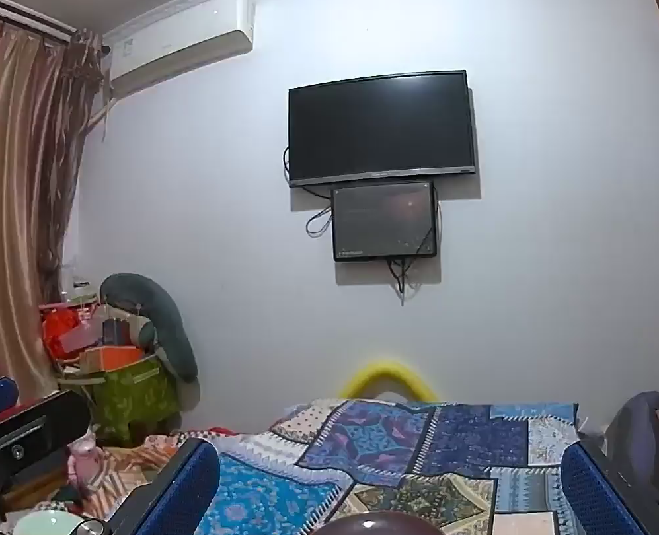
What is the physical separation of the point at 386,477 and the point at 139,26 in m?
2.486

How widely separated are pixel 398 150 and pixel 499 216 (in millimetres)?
454

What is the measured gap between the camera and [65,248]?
1.917 meters

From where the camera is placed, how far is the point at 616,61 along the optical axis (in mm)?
1287

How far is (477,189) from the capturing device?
4.824ft

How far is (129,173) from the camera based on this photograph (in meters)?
1.907

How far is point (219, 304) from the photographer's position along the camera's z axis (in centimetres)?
175.8

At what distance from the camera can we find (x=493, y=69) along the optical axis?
144.2 centimetres

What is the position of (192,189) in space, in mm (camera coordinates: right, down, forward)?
(-636, -372, 1799)

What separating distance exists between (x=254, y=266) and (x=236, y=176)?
1.341 feet

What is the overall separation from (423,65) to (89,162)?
5.917 feet

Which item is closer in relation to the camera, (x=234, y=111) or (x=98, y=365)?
(x=98, y=365)

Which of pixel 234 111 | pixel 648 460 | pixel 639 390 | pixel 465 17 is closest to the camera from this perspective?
pixel 648 460

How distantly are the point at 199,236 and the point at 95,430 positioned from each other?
3.156 ft

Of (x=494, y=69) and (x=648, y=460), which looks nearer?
(x=648, y=460)

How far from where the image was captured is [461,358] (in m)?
1.492

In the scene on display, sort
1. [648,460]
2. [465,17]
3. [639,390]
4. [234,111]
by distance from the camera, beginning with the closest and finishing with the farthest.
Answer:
1. [648,460]
2. [639,390]
3. [465,17]
4. [234,111]

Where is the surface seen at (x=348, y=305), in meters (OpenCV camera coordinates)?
(0.075, 0.149, 1.610)

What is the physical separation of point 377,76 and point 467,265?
0.831 metres

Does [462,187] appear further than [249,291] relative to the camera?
No

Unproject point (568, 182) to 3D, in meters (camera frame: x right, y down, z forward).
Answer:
(0.901, -0.362, 1.368)

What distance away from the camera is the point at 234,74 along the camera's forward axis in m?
1.751

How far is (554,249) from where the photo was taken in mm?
1389
